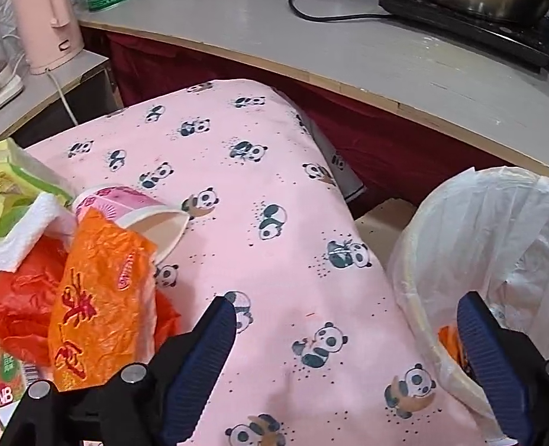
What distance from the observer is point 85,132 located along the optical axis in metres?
0.419

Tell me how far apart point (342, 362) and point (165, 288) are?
144 millimetres

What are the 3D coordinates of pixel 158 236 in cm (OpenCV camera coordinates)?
(-9.5, 1.1, 28.5)

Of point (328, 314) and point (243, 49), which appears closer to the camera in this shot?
point (328, 314)

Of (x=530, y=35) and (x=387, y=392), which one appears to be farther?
(x=530, y=35)

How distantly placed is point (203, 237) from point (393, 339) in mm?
170

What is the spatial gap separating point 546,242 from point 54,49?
929 millimetres

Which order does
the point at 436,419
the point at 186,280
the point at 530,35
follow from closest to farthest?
the point at 436,419 → the point at 186,280 → the point at 530,35

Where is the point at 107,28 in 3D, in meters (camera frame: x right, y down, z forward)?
(-0.367, -0.386, 0.621)

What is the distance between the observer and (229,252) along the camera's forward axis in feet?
0.951

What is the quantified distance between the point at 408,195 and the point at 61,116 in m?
0.665

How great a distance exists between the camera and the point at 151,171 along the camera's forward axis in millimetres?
357

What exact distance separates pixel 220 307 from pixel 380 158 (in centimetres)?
49.8

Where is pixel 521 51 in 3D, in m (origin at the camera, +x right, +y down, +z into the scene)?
(0.332, -0.238, 0.376)

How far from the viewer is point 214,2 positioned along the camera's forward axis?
1.985 ft

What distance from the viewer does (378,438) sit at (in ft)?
0.613

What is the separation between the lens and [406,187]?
56.6cm

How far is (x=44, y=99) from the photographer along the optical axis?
22.24 inches

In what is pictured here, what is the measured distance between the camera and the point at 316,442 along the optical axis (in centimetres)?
19.2

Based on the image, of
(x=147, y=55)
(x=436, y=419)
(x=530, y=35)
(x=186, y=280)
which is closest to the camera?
(x=436, y=419)

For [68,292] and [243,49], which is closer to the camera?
[68,292]

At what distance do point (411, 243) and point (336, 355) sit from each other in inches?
3.96

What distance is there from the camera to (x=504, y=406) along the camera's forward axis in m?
0.067
